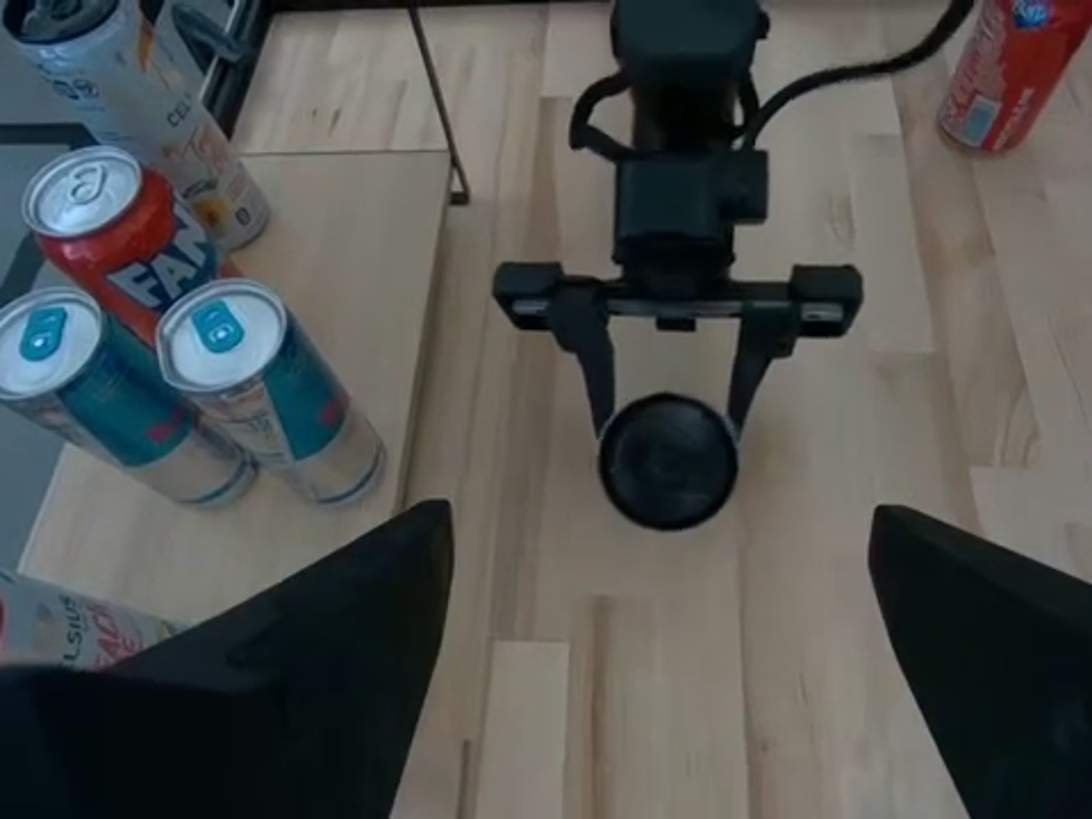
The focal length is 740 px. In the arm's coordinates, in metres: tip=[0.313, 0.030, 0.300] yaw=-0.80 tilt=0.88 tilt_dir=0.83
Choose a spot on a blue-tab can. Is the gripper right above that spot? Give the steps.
Blue-tab can: at (60, 365)
Where the gripper would land: (681, 759)
Gap right in the picture ≈ -0.235 m
Gap up in the picture ≈ 0.124 m
Picture right, in the arm's axes = (cos(yaw), sin(yaw)) = (cos(-0.80), sin(-0.80)) = (0.697, -0.717)
Picture up, in the arm's axes = (-sin(yaw), cos(yaw)) = (0.717, 0.697)
Move = gap right * picture right + gap up * picture up = -0.235 * (0.697, -0.717) + 0.124 * (0.717, 0.697) = (-0.075, 0.255) m
New position = tip + move = (0.313, 0.030) + (-0.075, 0.255) = (0.238, 0.285) m
Length of the move = sqrt((-0.075)^2 + 0.255^2) = 0.266 m
Lined up (within 0.02 m)? 0.266 >= 0.02, so no
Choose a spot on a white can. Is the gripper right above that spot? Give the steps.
White can: at (92, 46)
Where the gripper would land: (681, 759)
Gap right in the picture ≈ -0.264 m
Gap up in the picture ≈ 0.288 m
Picture right, in the arm's axes = (cos(yaw), sin(yaw)) = (cos(-0.80), sin(-0.80)) = (0.697, -0.717)
Picture up, in the arm's axes = (-sin(yaw), cos(yaw)) = (0.717, 0.697)
Move = gap right * picture right + gap up * picture up = -0.264 * (0.697, -0.717) + 0.288 * (0.717, 0.697) = (0.022, 0.390) m
New position = tip + move = (0.313, 0.030) + (0.022, 0.390) = (0.335, 0.420) m
Length of the move = sqrt(0.022^2 + 0.390^2) = 0.391 m
Lined up (within 0.02 m)? 0.391 >= 0.02, so no
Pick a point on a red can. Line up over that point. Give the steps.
Red can: at (121, 235)
Where the gripper would land: (681, 759)
Gap right in the picture ≈ -0.248 m
Gap up in the picture ≈ 0.206 m
Picture right, in the arm's axes = (cos(yaw), sin(yaw)) = (cos(-0.80), sin(-0.80)) = (0.697, -0.717)
Picture up, in the arm's axes = (-sin(yaw), cos(yaw)) = (0.717, 0.697)
Move = gap right * picture right + gap up * picture up = -0.248 * (0.697, -0.717) + 0.206 * (0.717, 0.697) = (-0.025, 0.321) m
New position = tip + move = (0.313, 0.030) + (-0.025, 0.321) = (0.288, 0.351) m
Length of the move = sqrt((-0.025)^2 + 0.321^2) = 0.322 m
Lined up already (within 0.02 m)? 0.322 >= 0.02, so no
